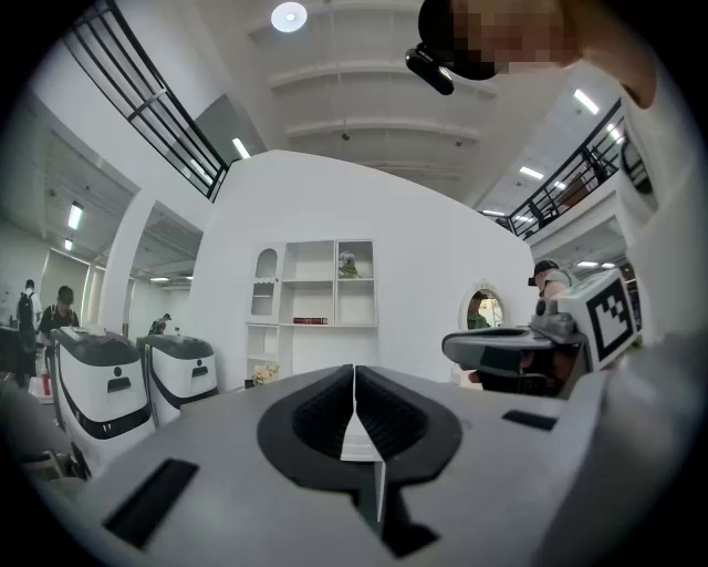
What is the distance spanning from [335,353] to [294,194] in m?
1.768

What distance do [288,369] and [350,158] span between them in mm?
5040

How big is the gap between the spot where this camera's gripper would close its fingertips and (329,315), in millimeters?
1304

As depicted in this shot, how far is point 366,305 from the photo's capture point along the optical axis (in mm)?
1371

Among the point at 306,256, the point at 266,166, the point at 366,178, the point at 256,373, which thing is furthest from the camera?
the point at 266,166

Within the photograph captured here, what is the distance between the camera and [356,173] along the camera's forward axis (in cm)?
178.1

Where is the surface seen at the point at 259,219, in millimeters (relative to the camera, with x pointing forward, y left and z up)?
(1728, 1069, 720)

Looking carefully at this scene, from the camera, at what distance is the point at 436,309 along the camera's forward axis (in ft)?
4.297

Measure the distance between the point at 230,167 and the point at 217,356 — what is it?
2.967 m

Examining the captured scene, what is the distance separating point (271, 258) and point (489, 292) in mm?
1936

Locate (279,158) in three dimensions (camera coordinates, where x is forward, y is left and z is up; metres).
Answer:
(2.040, 1.076, 1.832)

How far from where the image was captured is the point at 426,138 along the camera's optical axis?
325.4 cm

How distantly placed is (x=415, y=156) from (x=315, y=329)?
15.923ft

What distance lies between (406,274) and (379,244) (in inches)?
14.38

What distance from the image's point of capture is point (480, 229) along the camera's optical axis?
4.835 ft

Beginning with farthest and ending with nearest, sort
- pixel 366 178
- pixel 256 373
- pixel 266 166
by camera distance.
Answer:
pixel 266 166, pixel 366 178, pixel 256 373

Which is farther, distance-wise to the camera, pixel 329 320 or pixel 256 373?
pixel 329 320

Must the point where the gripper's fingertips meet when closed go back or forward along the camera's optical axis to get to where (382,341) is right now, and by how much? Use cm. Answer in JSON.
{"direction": "forward", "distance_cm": 117.2}

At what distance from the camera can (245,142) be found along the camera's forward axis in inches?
107.68

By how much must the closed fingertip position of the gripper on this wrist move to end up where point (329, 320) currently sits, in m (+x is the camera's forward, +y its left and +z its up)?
(1.249, 0.196, -0.269)

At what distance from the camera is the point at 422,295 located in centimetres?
135.0

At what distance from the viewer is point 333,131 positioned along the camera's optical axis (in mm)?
3469

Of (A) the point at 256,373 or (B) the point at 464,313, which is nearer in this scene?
(A) the point at 256,373

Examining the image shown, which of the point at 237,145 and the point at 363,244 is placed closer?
the point at 363,244

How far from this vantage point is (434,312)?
1304 millimetres

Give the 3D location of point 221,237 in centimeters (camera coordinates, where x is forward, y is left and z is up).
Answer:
(174.6, 162.4, 55.5)

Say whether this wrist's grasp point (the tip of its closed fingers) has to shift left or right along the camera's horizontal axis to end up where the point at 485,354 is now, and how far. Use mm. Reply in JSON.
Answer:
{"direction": "right", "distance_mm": 109}
